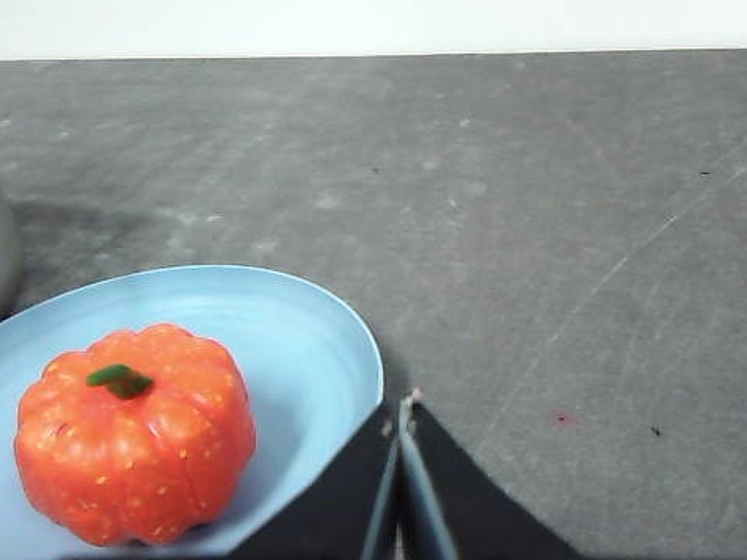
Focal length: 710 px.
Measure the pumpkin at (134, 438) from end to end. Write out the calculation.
Actual span: about 7.9 cm
Opposite edges: (113, 333), (155, 544)
Span in the image = sqrt((155 - 113)^2 + (544 - 333)^2) = 215 px
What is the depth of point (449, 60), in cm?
71.6
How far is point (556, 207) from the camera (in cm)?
44.3
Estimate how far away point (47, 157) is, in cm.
56.8
